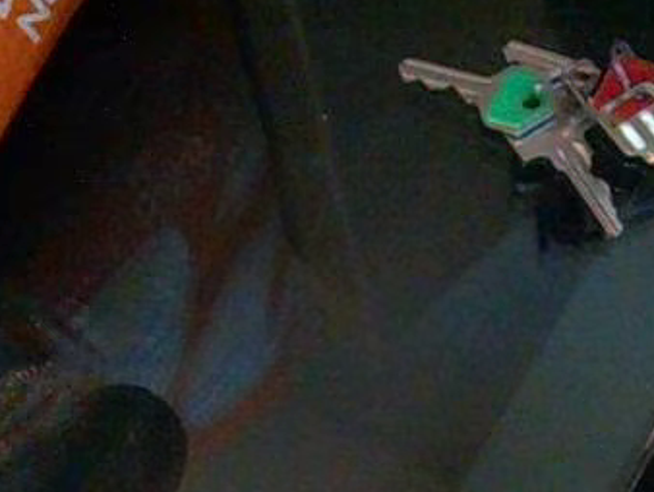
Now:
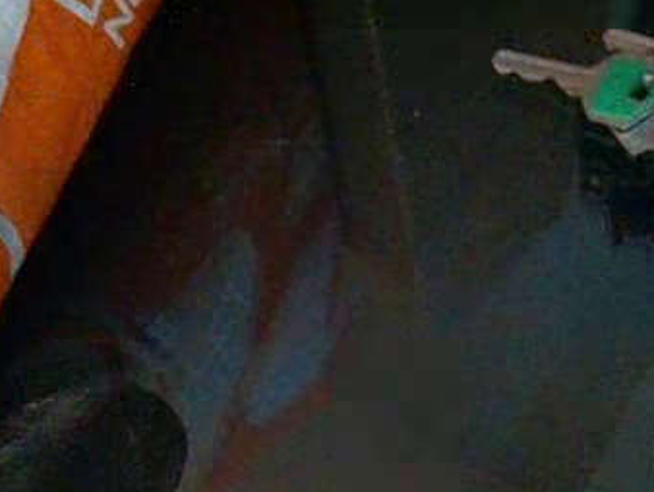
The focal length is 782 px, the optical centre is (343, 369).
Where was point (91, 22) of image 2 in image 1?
[3, 16]
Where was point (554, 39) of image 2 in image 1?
[459, 50]
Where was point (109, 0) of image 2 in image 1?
out of view
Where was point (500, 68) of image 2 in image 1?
[405, 76]
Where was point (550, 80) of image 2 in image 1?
[451, 88]
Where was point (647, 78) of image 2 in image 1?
[538, 88]
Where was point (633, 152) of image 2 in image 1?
[525, 158]
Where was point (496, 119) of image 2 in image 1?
[402, 123]
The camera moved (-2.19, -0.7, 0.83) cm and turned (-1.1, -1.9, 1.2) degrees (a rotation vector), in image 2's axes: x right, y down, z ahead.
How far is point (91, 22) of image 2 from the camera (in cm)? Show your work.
In image 1: (3, 16)
Lens distortion: small
Without the rotation = (3, 16) rotated by (1.1, 1.9, -1.2) degrees = (23, 10)
Shift in x = 23 - 91 = -68 px
Pixels from centre = 23 - 343 = -320 px
Depth = (focal length · move right - pixels from centre · move ahead) / shift = (782 · (-2.19) - (-320) · 0.83) / (-68) = (-1712.58 - (-265.6)) / (-68) = -1446.98 / (-68) = 21.3 cm
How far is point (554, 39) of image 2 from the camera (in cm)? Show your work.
In image 1: (459, 50)
Lens distortion: small
Without the rotation = (459, 50) rotated by (1.1, 1.9, -1.2) degrees = (480, 28)
Shift in x = 480 - 554 = -74 px
Pixels from centre = 480 - 343 = 137 px
Depth = (focal length · move right - pixels from centre · move ahead) / shift = (782 · (-2.19) - 137 · 0.83) / (-74) = (-1712.58 - 113.71) / (-74) = -1826.29 / (-74) = 24.7 cm
